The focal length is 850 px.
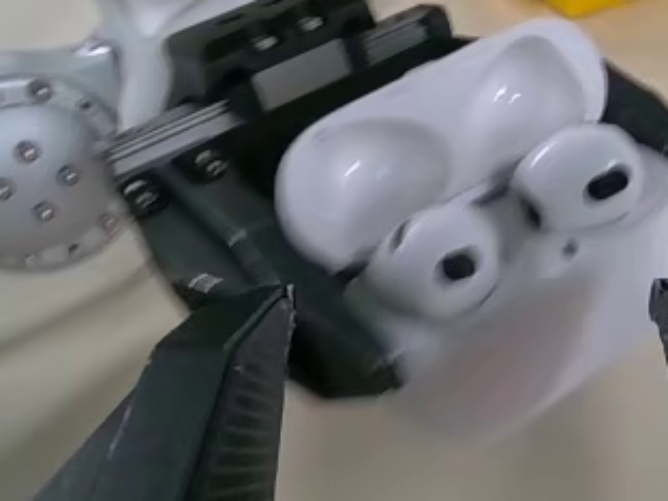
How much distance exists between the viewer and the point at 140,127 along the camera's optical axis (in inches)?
7.15

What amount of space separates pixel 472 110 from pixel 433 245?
0.073ft

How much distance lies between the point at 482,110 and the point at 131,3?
0.089m

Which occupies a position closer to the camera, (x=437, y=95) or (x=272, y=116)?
(x=437, y=95)

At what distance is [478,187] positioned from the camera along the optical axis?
13.2 cm

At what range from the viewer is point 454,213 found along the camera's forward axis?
0.128 meters

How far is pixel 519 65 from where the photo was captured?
0.132 metres

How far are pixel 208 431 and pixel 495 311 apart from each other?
0.078 m

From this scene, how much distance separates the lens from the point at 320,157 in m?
0.132

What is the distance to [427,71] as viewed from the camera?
0.442 ft

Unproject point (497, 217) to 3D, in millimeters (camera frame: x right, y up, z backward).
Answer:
(26, 5, -133)

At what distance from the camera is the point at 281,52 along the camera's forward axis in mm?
177

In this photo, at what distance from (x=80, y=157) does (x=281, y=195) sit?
4.88 inches

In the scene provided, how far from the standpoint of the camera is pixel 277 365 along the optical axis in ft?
0.319

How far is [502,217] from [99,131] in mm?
148

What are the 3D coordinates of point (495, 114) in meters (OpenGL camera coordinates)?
(0.025, 0.021, -0.131)

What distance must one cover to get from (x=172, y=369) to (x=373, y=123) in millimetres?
65

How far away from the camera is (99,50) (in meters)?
0.248

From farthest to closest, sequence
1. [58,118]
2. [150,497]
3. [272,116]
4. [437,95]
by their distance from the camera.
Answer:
[58,118], [272,116], [437,95], [150,497]

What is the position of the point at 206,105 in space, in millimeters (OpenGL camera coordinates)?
(-26, 30, -181)

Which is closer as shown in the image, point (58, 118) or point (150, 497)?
point (150, 497)

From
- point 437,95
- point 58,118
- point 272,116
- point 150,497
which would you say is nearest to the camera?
point 150,497
